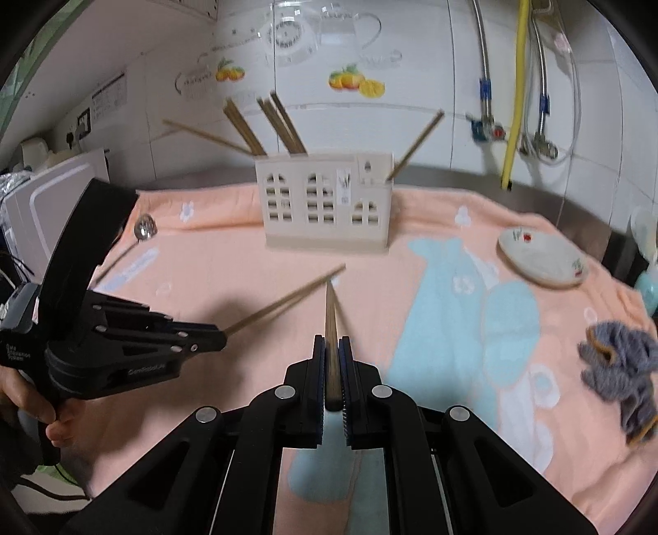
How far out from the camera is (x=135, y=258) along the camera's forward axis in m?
0.391

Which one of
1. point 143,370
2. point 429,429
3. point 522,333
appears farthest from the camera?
point 522,333

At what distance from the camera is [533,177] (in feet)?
1.231

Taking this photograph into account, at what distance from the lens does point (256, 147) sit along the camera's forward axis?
0.298m

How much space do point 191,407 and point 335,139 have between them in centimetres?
45.3

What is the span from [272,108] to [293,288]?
0.221 m

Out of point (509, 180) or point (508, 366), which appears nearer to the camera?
point (508, 366)

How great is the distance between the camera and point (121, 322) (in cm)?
14.1

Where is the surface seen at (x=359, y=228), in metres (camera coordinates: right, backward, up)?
(0.043, -0.345, 0.072)

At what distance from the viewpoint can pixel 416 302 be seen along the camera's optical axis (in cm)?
27.4

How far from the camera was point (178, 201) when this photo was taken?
467 millimetres

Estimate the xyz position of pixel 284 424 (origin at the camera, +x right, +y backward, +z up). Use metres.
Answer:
(-0.014, -0.069, -0.045)

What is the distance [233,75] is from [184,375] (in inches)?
19.85

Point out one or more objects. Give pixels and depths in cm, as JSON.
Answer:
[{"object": "holder", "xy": [325, 206], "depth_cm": 33.3}]

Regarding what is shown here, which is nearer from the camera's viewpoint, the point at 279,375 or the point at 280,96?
the point at 279,375

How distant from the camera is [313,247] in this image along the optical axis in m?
0.372

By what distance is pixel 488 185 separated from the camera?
0.389 meters

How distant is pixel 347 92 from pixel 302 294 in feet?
1.176
